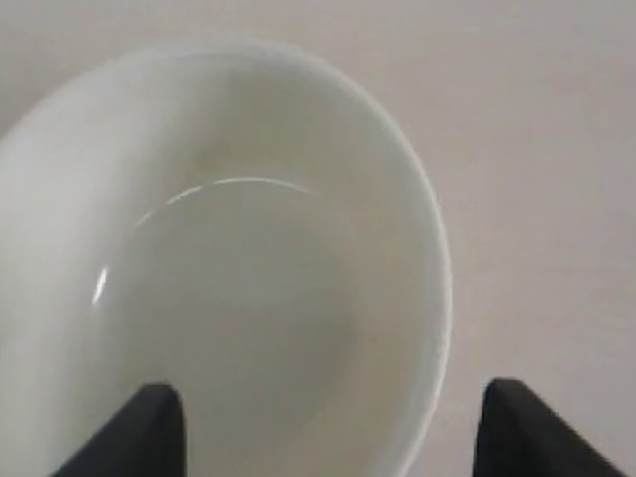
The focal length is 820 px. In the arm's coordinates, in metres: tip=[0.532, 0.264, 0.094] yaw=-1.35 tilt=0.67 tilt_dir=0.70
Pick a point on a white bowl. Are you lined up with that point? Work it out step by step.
White bowl: at (208, 221)
Going straight down, the gripper lands at: (445, 434)
Error right in the picture ≈ -0.067 m
Error up in the picture ≈ 0.057 m
Picture right, in the arm's axes = (cos(yaw), sin(yaw)) = (cos(-1.35), sin(-1.35)) = (0.219, -0.976)
Picture up, in the arm's axes = (-sin(yaw), cos(yaw)) = (0.976, 0.219)
Move = error right · picture right + error up · picture up = -0.067 · (0.219, -0.976) + 0.057 · (0.976, 0.219) = (0.041, 0.078) m
Goal = tip + move = (0.532, 0.264) + (0.041, 0.078) = (0.573, 0.342) m
Distance to move = √(0.041² + 0.078²) = 0.088 m
Lined up (within 0.02 m)? 0.088 ≥ 0.02, so no
